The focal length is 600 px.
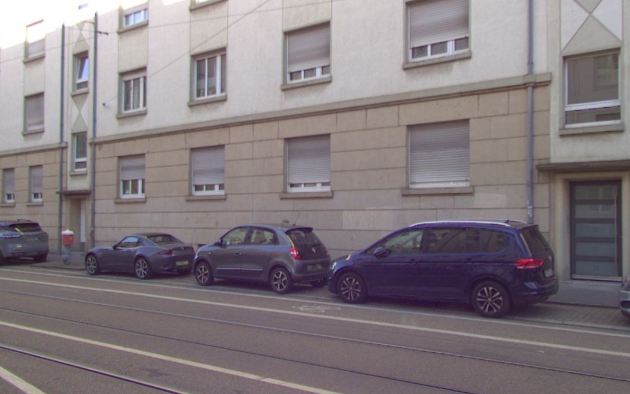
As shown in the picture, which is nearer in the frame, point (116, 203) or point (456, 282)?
point (456, 282)

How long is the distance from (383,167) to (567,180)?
454cm

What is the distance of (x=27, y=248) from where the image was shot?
2086 centimetres

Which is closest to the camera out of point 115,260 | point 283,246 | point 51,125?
point 283,246

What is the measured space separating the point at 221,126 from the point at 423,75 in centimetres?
718

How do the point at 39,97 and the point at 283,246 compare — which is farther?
the point at 39,97

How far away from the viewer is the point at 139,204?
22000 mm

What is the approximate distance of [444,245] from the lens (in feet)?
36.5

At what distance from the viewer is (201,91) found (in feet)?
72.1

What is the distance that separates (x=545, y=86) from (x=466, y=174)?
2.65 metres

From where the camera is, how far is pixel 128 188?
2341 centimetres

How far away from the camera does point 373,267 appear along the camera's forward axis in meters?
11.7

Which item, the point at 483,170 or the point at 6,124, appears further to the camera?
the point at 6,124

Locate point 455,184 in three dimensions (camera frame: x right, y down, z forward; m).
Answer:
(3.53, -0.29, 15.27)

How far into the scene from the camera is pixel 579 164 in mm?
13097

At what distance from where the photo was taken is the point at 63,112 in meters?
25.3

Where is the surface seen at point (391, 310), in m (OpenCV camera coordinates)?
(1.42, 2.06, 11.23)

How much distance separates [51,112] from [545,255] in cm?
2252

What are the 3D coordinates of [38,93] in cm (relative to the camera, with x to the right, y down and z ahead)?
(-1257, -456, 2654)

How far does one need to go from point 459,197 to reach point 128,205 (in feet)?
42.8

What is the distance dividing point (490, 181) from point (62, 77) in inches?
756

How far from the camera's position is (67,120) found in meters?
25.2

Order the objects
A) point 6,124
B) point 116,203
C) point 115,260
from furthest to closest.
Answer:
1. point 6,124
2. point 116,203
3. point 115,260
